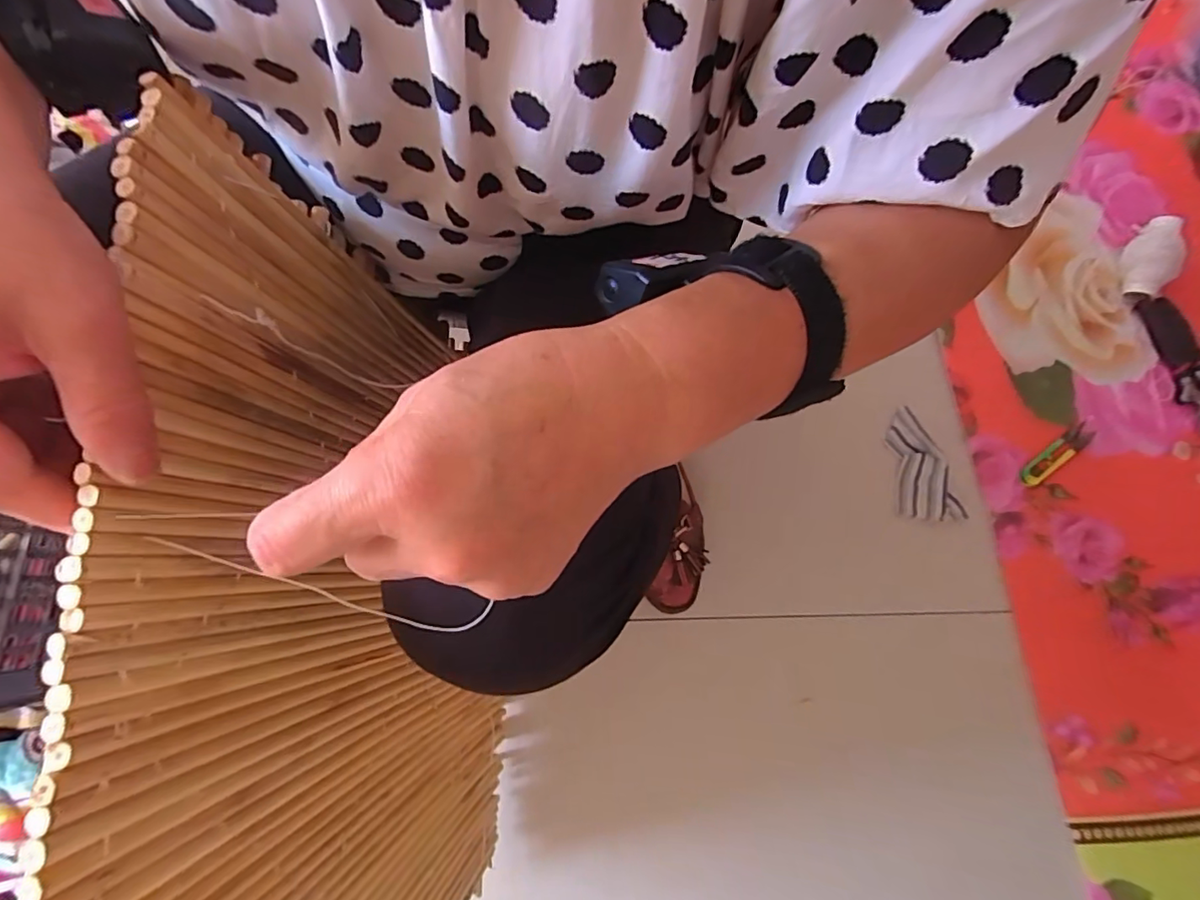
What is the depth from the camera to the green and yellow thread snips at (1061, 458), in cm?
65.9
